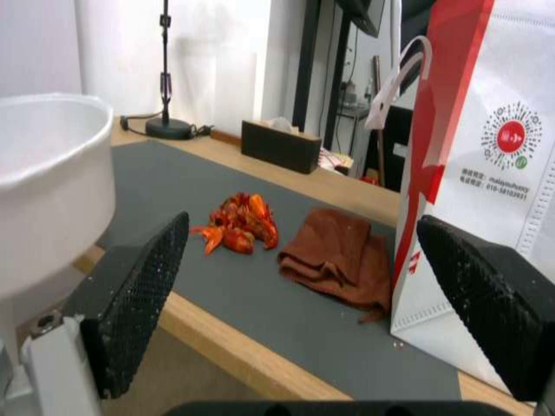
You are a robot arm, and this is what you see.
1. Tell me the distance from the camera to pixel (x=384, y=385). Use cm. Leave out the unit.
27.8
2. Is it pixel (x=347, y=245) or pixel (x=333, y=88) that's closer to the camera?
pixel (x=347, y=245)
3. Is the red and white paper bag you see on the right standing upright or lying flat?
The red and white paper bag is standing upright.
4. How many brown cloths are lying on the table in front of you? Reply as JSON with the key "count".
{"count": 1}
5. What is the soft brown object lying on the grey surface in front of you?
It is a brown cloth or towel.
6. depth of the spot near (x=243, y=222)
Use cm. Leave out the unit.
47.9
